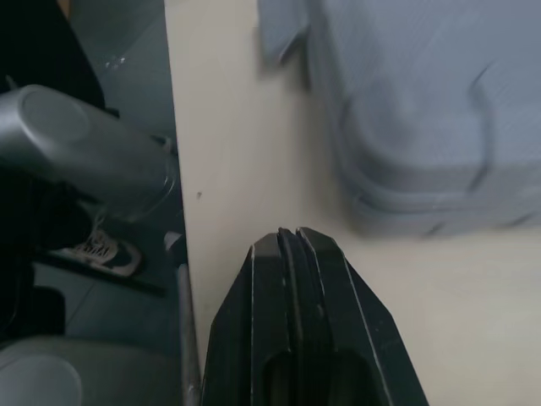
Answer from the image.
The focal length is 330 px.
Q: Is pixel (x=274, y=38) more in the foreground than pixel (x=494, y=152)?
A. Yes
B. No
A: B. No
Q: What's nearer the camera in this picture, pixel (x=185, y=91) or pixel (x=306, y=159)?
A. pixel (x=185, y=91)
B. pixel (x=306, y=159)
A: B. pixel (x=306, y=159)
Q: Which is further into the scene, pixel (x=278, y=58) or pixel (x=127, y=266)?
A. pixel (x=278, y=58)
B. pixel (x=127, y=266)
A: B. pixel (x=127, y=266)
